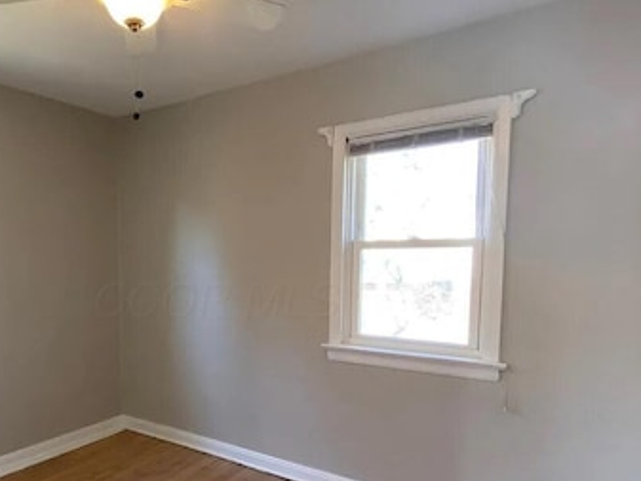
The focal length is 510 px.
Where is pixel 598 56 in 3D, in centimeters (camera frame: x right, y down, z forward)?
(111, -75, 255)

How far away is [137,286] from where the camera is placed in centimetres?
381

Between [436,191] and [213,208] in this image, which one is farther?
[213,208]

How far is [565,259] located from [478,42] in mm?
1103

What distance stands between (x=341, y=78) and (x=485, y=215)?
1115 mm

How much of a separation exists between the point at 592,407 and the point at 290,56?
7.53 ft

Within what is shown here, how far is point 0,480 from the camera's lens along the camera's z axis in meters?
2.75

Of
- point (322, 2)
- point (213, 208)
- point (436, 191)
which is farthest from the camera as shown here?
point (213, 208)

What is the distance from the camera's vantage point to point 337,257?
10.1ft

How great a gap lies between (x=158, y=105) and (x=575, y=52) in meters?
2.51

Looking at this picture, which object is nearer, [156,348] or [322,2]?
[322,2]

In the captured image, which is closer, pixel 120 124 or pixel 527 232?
pixel 527 232

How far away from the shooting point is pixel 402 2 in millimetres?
2503

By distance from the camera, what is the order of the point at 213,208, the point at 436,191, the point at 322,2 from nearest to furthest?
the point at 322,2 → the point at 436,191 → the point at 213,208

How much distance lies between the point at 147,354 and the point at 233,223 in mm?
1300

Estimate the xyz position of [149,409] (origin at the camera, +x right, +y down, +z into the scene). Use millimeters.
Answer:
(-1358, 1339, 3730)

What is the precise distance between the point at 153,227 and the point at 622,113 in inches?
110

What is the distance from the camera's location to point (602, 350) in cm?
248

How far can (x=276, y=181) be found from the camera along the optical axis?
328 cm

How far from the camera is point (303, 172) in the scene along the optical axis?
3201 mm

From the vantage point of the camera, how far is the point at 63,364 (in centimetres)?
335

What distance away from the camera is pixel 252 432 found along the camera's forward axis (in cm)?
330

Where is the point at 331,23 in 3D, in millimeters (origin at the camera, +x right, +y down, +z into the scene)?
(13, -1016, 2646)
